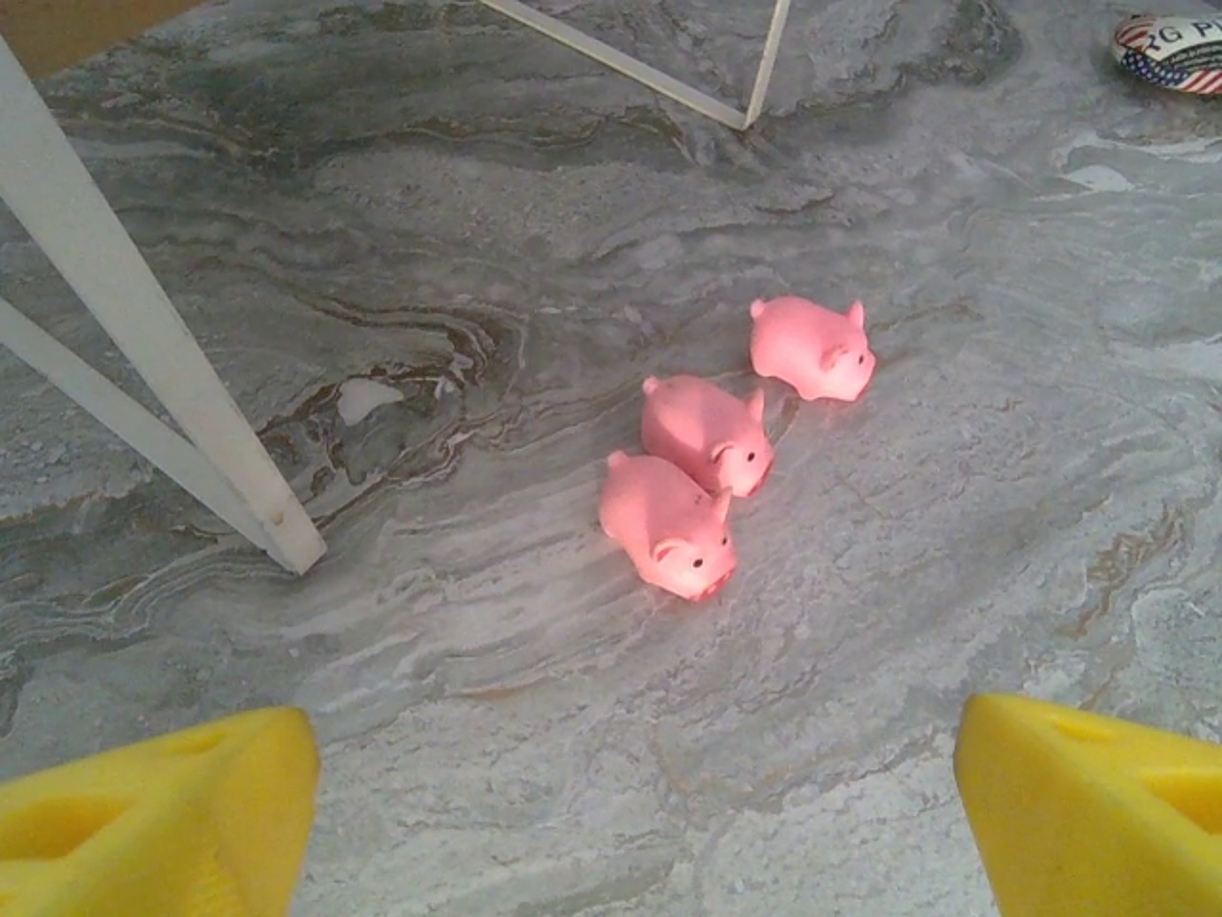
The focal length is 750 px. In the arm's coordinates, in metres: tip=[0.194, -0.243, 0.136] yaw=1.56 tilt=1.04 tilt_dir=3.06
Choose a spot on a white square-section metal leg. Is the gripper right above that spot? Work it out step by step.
White square-section metal leg: pixel (48, 190)
Where the gripper would land: (578, 854)
Gap right in the picture ≈ -0.088 m
Gap up in the picture ≈ 0.070 m
Picture right, in the arm's axes = (cos(yaw), sin(yaw)) = (cos(1.56), sin(1.56)) = (0.011, 1.000)
Picture up, in the arm's axes = (-sin(yaw), cos(yaw)) = (-1.000, 0.011)
Move = gap right × picture right + gap up × picture up = -0.088 × (0.011, 1.000) + 0.070 × (-1.000, 0.011) = (-0.071, -0.087) m
Target = tip + move = (0.194, -0.243) + (-0.071, -0.087) = (0.123, -0.330) m
Distance to move = √((-0.071)² + (-0.087)²) = 0.112 m
Lined up (within 0.02 m)? 0.112 ≥ 0.02, so no
